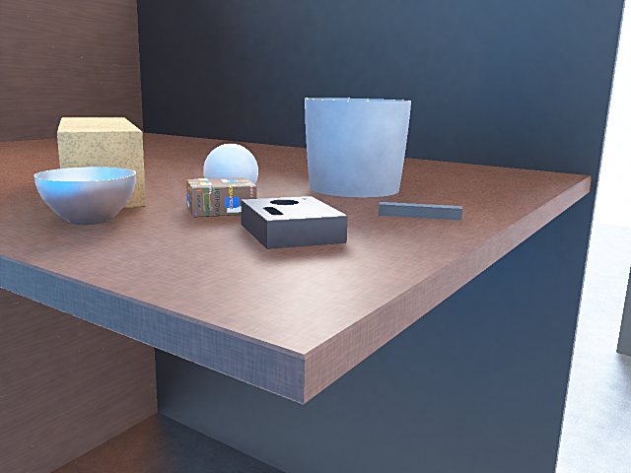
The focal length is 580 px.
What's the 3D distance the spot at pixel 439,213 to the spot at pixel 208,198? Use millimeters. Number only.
249
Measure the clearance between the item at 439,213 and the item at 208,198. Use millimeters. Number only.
134
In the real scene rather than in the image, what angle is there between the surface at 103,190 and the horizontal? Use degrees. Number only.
78
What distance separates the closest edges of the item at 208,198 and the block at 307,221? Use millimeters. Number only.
41
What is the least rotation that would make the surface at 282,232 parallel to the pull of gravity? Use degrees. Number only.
0
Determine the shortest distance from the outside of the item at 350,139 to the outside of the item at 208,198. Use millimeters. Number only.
117
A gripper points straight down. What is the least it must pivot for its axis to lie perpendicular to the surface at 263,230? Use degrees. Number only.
90
